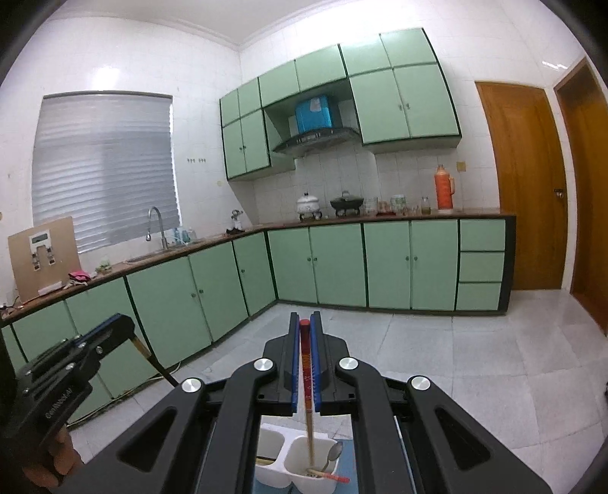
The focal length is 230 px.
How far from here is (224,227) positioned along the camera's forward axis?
2.39m

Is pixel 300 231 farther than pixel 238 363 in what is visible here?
Yes

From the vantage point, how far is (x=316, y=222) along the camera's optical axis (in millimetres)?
1896

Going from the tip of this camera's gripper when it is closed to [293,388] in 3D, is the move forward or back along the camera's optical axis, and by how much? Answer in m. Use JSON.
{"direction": "back", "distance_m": 0.059}

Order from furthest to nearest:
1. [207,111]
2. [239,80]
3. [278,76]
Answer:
[239,80]
[207,111]
[278,76]

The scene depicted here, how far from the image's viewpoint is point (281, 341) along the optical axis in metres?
0.10

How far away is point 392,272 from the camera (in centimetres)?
166.9

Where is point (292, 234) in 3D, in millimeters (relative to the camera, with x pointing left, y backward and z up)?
(105, -2039, 215)

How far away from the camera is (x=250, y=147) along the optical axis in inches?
83.79

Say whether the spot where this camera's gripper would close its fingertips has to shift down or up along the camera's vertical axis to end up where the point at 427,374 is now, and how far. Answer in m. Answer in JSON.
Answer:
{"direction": "down", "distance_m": 0.587}

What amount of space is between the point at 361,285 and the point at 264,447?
5.388 ft

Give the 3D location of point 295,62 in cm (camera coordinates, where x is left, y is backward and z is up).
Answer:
(8.4, -161.7, 184.1)

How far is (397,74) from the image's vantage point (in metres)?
1.27

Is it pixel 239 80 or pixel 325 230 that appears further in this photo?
pixel 239 80

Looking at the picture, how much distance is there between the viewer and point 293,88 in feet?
5.64

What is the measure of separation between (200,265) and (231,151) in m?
1.42

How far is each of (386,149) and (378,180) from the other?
1.162ft

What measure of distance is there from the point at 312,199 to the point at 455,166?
137.5 cm

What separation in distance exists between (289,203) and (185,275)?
1514 millimetres

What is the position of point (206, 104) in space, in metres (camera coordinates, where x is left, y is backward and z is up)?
(1.092, -2.034, 1.732)

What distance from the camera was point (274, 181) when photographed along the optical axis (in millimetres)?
2613

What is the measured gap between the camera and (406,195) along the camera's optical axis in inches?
76.66

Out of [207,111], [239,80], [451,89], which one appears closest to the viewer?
[451,89]

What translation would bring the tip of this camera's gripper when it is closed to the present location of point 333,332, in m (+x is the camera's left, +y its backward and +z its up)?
(-0.219, -1.531, -0.505)

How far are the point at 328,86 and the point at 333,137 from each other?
1.644 feet

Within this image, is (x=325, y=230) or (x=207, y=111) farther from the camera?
(x=207, y=111)

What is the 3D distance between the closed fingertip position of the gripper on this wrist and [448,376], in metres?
1.27
